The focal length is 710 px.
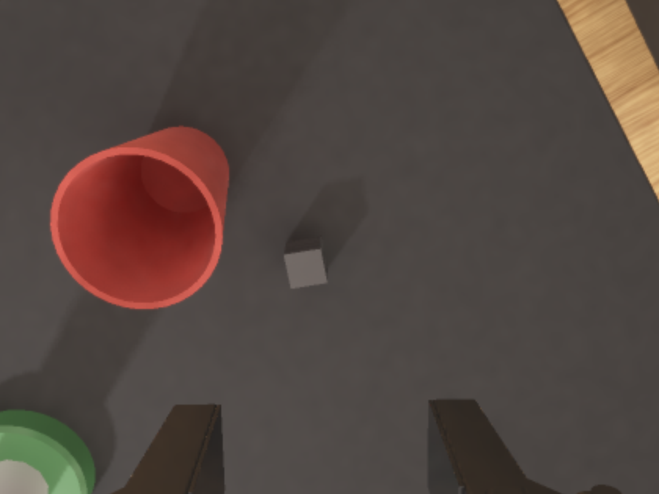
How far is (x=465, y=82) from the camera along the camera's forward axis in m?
0.384

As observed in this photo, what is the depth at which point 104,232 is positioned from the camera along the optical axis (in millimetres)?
348

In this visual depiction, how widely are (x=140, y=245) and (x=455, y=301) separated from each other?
188mm

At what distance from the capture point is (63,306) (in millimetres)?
433

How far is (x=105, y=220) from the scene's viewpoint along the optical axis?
352mm

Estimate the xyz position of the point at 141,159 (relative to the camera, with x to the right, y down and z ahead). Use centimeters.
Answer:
(-10.4, -4.9, 39.5)

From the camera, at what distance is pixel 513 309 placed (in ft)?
1.416

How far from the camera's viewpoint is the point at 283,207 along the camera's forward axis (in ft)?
1.345

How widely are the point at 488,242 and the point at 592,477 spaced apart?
18.3cm

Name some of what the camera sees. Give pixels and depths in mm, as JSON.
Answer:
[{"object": "cup", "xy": [143, 218], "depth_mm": 384}, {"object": "cube", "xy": [306, 262], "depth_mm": 399}]

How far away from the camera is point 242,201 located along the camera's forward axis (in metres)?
0.409

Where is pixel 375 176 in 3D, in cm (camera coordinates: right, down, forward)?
(2.6, -4.0, 40.3)

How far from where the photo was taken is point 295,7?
37.1 centimetres
